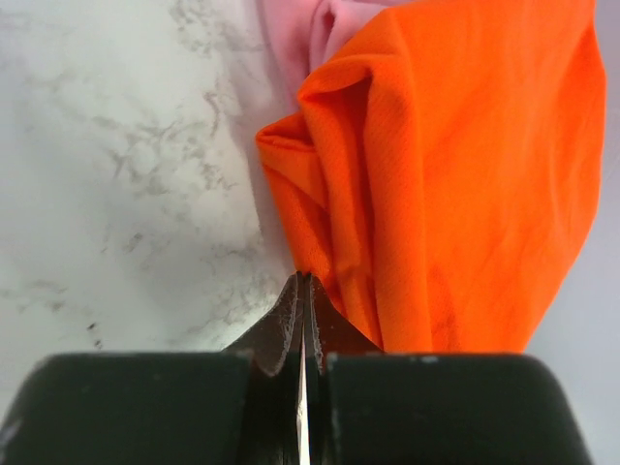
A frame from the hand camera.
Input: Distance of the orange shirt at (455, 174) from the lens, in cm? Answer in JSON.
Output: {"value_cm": 16.1}
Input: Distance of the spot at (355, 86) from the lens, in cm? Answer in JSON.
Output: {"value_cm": 11.5}
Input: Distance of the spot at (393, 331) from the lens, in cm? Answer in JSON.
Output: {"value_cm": 14.4}
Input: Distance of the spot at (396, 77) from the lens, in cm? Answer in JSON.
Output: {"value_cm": 10.5}
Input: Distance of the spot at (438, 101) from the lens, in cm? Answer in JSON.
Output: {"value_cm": 14.3}
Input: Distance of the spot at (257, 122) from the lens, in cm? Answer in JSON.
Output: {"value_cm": 13.9}
